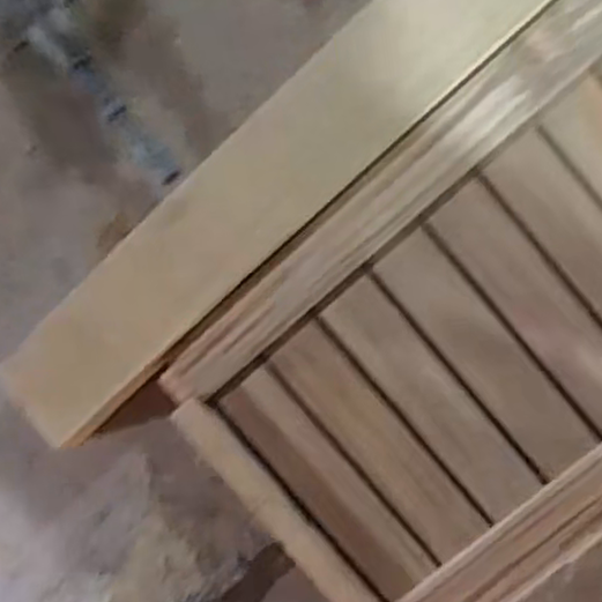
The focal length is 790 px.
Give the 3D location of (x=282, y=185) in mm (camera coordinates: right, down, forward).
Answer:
(-12, -79, 572)

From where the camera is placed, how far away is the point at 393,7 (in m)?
0.55

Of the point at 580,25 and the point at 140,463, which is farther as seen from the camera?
the point at 140,463

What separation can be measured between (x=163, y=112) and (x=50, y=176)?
0.11 m

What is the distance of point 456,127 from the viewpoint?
0.57 m

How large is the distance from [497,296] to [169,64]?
29.8 centimetres

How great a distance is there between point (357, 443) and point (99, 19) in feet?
1.20

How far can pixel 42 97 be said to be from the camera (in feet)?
2.16

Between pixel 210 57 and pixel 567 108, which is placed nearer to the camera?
pixel 567 108

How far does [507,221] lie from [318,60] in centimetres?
17.1

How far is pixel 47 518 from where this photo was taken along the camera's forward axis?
2.190ft

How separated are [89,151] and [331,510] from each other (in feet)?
1.12

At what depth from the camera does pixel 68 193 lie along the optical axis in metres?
0.66

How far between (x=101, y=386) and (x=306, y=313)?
0.16 meters

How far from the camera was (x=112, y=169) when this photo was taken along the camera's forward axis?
655mm

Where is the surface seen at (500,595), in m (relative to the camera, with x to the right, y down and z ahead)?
(0.151, 0.222, 0.564)

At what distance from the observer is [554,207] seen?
57.0 centimetres

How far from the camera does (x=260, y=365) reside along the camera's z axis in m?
0.60

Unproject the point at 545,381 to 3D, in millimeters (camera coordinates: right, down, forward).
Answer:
(182, 60, 574)

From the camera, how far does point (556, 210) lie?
22.45 inches
